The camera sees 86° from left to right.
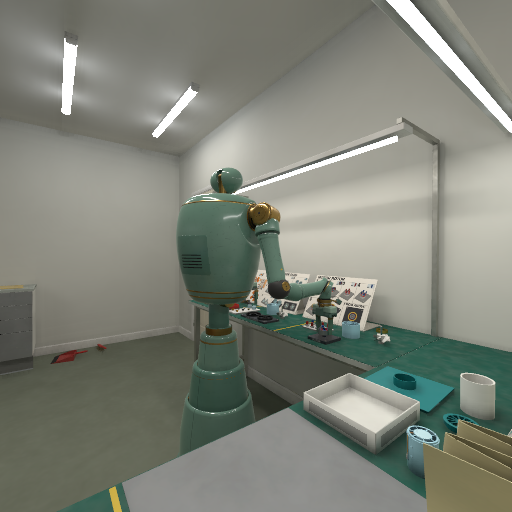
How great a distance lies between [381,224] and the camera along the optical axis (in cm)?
159.4

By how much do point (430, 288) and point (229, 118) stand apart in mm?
2598

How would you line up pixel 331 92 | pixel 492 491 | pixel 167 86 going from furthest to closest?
pixel 167 86 > pixel 331 92 > pixel 492 491

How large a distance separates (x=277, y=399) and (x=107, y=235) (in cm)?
294.1

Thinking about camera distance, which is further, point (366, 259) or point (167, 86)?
point (167, 86)

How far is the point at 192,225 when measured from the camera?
3.705ft

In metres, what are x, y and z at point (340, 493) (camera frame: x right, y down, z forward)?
(0.143, 0.402, 0.461)

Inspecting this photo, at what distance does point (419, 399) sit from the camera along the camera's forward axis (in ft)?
2.44

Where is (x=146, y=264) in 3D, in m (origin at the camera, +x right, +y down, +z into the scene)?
(-1.578, 0.122, 3.918)

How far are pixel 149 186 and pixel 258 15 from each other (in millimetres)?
2766

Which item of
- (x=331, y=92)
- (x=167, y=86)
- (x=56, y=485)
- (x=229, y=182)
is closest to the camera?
(x=229, y=182)

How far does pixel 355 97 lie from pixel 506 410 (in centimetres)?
174.2

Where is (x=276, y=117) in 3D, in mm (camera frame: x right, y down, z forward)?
(177, -1197, 2349)

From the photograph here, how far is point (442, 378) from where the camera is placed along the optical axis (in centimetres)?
89.3

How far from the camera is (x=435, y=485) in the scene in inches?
8.91

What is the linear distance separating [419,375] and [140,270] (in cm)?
368.6

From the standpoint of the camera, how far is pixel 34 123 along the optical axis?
313.1cm

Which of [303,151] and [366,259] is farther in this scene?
[303,151]

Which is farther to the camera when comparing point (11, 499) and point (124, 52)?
point (124, 52)

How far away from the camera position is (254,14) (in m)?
1.70

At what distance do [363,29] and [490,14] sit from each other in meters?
0.70

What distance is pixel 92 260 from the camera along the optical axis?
3.52 m

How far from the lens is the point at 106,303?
11.876 ft
